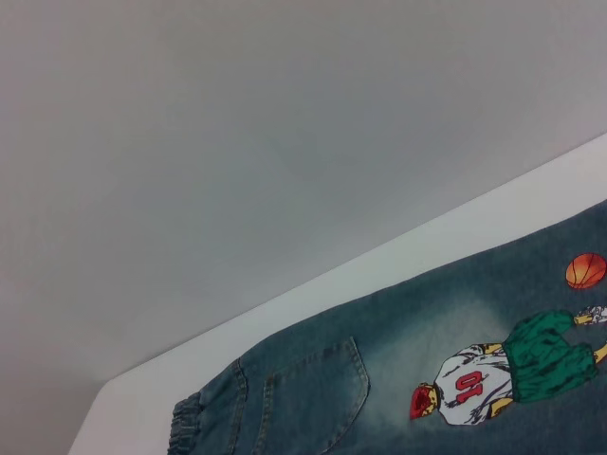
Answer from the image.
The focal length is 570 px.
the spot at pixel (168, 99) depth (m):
0.50
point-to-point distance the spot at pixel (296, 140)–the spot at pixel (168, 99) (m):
0.12
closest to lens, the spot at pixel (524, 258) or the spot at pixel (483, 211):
spot at pixel (524, 258)
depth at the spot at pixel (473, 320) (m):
0.43
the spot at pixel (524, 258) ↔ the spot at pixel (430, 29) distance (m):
0.18
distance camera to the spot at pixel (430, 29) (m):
0.42
